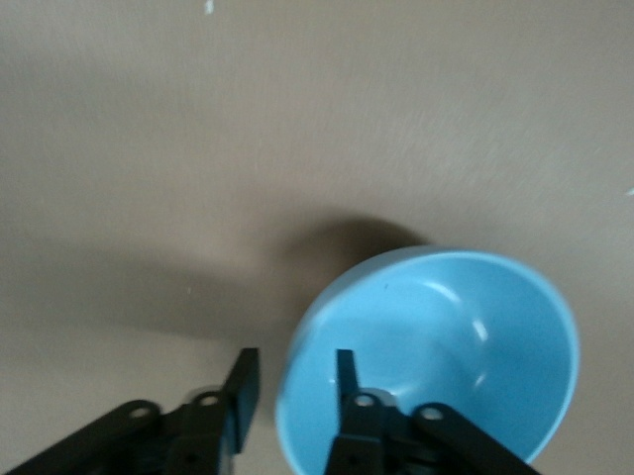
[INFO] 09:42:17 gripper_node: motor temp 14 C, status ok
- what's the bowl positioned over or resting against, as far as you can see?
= a plain greyish-beige surface
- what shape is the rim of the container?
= round, looks oval at this angle
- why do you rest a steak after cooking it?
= so it holds onto its juices
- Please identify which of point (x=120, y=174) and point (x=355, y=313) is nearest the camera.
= point (x=120, y=174)
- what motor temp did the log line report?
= The gripper motor temp was 14 C.
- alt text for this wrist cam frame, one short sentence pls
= A robot gripper reaches toward a light blue bowl on a plain surface.
